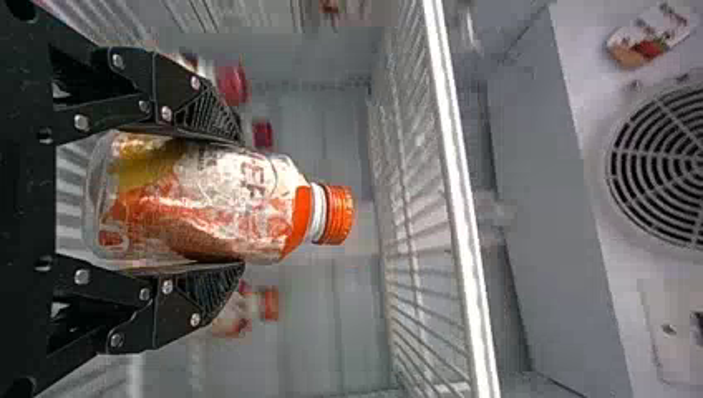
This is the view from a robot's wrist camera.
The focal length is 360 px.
(1) Which sits further from the lens, point (503, 62) or the orange-capped bottle at (191, 199)?
Solution: Point (503, 62)
(2) Report the point-to-point distance between point (538, 113) and the orange-capped bottle at (191, 199). (Unit: centimetres)
Solution: 44.2 centimeters
(3) i need the depth for point (538, 113)
(Unit: centimetres)
Solution: 46.1 centimeters
